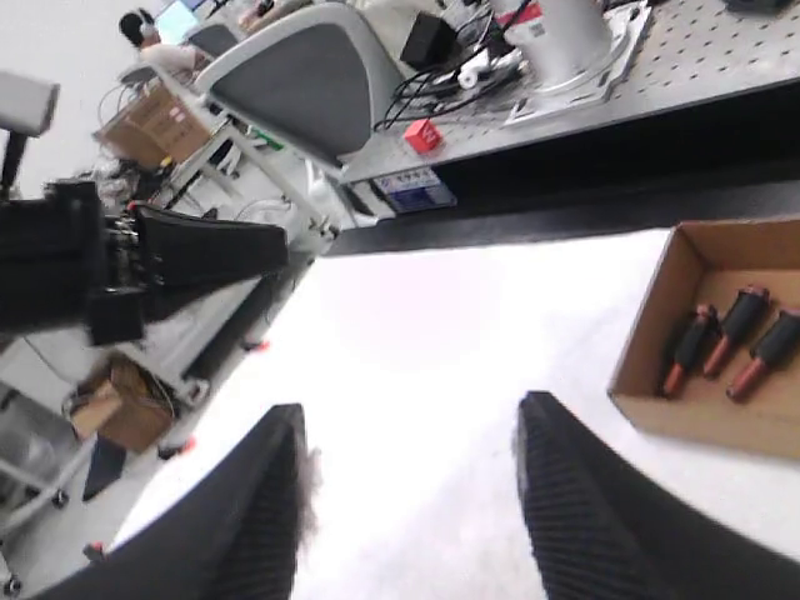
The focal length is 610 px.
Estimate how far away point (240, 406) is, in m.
0.743
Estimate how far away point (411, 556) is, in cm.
45.0
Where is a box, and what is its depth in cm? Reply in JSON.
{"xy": [699, 418], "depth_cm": 35.1}
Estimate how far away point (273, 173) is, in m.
2.578
